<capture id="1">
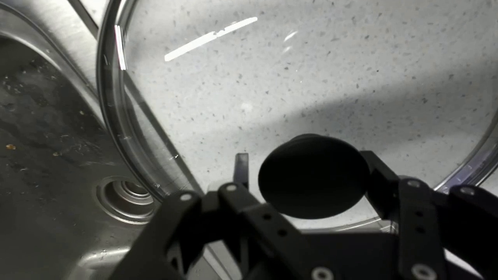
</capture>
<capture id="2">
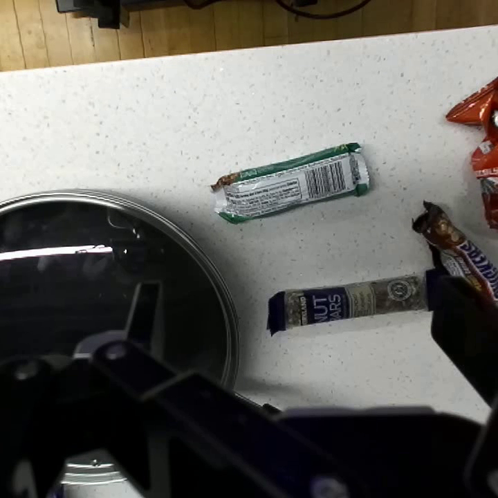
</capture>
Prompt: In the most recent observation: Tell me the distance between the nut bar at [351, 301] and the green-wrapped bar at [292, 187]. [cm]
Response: They're about 12 centimeters apart.

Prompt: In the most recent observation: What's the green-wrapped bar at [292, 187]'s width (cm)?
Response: Just about 4 centimeters.

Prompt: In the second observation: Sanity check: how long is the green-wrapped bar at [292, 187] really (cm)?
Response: around 13 centimeters

